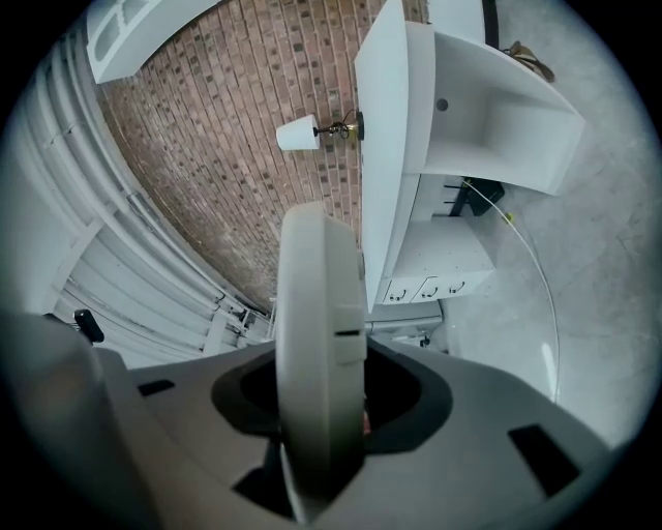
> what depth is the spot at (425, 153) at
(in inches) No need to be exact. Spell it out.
eleven inches
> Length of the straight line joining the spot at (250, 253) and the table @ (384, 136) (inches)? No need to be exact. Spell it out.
fifty-seven inches
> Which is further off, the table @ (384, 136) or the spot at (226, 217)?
the spot at (226, 217)
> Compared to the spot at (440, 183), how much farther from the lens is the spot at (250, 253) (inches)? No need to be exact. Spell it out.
twenty-eight inches
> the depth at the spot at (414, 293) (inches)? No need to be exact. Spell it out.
thirty-two inches
